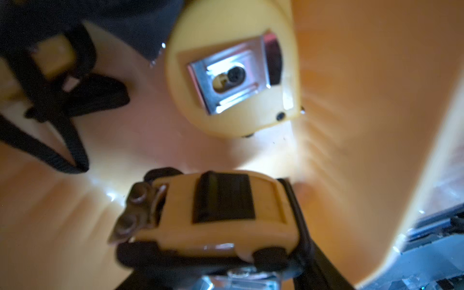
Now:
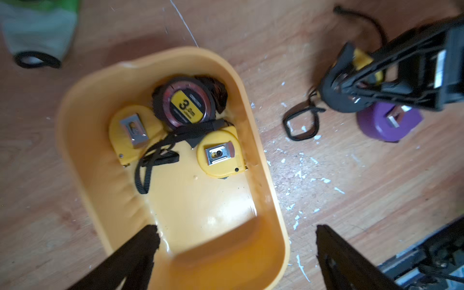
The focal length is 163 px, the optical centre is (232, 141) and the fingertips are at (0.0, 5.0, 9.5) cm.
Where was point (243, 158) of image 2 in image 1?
[300, 84]
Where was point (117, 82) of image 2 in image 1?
out of view
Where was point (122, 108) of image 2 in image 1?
out of view
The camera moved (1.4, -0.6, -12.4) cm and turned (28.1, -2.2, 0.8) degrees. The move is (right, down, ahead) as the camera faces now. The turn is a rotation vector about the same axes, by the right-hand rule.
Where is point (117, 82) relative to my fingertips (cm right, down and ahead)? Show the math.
Same point in image 1: out of view, so can't triangulate
Estimated depth ≈ 14.6 cm
Right of the camera ≈ -10.4 cm
Down from the camera ≈ -5.0 cm
Offset = (right, down, depth) − fingertips = (-10.4, -5.0, 14.6) − (0.0, 5.0, 9.5) = (-10.4, -10.0, 5.1) cm
Between the fingers? no
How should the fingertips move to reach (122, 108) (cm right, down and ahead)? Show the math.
Same point in image 1: out of view, so can't triangulate
Estimated depth ≈ 18.1 cm
Right of the camera ≈ -12.4 cm
Down from the camera ≈ -3.5 cm
Offset = (right, down, depth) − fingertips = (-12.4, -3.5, 18.1) − (0.0, 5.0, 9.5) = (-12.4, -8.5, 8.6) cm
Between the fingers? no
